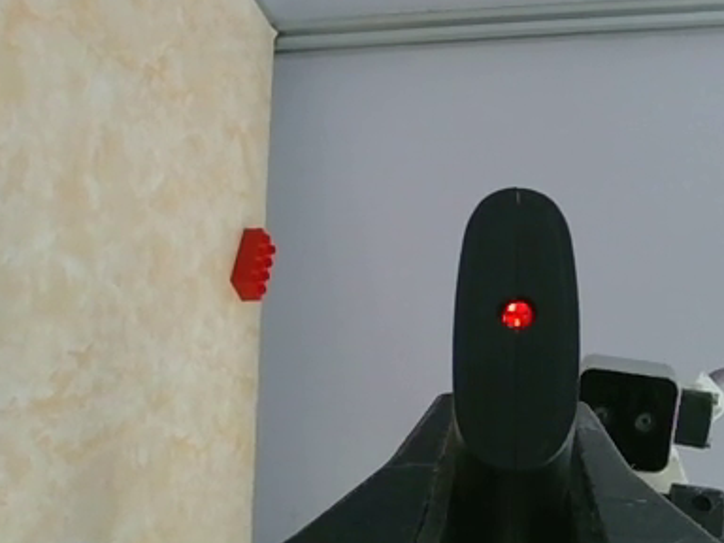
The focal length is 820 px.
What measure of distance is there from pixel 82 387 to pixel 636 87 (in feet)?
2.102

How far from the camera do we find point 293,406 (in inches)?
34.34

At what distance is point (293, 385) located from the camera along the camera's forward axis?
2.885 feet

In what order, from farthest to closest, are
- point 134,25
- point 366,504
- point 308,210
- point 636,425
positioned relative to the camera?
1. point 308,210
2. point 134,25
3. point 636,425
4. point 366,504

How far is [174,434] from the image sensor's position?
25.98 inches

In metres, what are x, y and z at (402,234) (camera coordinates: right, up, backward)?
(0.047, 0.039, -0.899)

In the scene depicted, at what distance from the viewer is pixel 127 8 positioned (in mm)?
633

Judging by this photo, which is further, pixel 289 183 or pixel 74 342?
pixel 289 183

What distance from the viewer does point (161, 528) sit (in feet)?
2.081

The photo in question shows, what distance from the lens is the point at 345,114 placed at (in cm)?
95.4

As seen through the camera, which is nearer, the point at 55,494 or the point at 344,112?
the point at 55,494

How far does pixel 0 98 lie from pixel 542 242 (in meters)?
0.461

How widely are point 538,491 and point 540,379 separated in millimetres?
13

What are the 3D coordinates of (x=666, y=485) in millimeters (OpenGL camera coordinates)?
(122, -86, -309)

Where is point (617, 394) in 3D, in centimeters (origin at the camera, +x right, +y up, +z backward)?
(10.4, -5.0, -31.9)

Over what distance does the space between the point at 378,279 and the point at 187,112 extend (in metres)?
0.276

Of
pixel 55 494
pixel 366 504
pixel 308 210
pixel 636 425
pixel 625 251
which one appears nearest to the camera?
pixel 366 504

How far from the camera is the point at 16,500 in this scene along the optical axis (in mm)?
484

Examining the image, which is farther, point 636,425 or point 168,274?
point 168,274

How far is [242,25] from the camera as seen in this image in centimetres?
83.7

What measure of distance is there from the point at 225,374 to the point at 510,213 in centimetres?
67.8

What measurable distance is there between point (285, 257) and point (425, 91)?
0.244 m

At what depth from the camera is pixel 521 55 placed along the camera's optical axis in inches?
36.20
